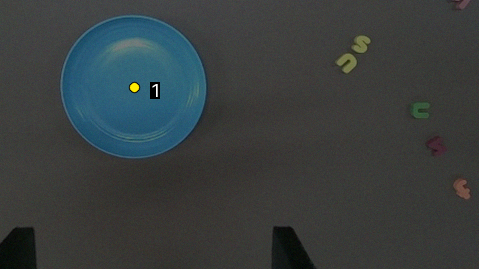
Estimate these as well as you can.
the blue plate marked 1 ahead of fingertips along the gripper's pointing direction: 40.2cm.
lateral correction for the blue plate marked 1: Left.
